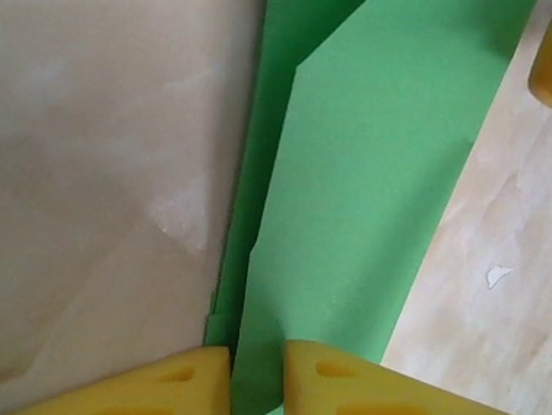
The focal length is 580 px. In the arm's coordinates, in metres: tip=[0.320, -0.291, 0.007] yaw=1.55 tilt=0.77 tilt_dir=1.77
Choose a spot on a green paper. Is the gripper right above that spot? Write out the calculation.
Green paper: pixel (389, 101)
Spot straight below the gripper: (252, 368)
Error right in the picture ≈ 0.028 m
Error up in the picture ≈ 0.042 m
Picture right, in the arm's axes = (cos(yaw), sin(yaw)) = (cos(1.55), sin(1.55)) = (0.021, 1.000)
Picture up, in the arm's axes = (-sin(yaw), cos(yaw)) = (-1.000, 0.021)
Move = error right · picture right + error up · picture up = 0.028 · (0.021, 1.000) + 0.042 · (-1.000, 0.021) = (-0.041, 0.029) m
Goal = tip + move = (0.320, -0.291) + (-0.041, 0.029) = (0.279, -0.262) m
Length of the move = √((-0.041)² + 0.029²) = 0.050 m
Lined up (within 0.02 m)? 0.050 ≥ 0.02, so no
